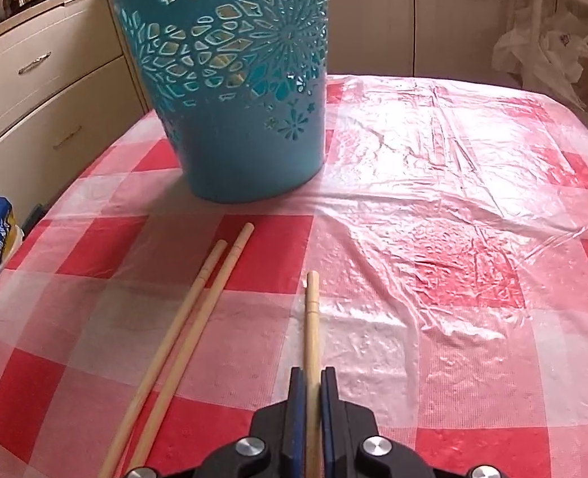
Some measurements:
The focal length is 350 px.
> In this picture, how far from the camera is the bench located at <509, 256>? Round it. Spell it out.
sixteen centimetres
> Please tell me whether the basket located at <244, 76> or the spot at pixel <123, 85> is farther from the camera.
the spot at pixel <123, 85>
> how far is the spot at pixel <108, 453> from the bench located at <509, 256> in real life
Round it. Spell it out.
twenty-one centimetres
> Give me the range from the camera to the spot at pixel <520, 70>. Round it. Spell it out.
fifty-six centimetres
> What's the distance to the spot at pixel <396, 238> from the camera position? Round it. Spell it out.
eighteen centimetres
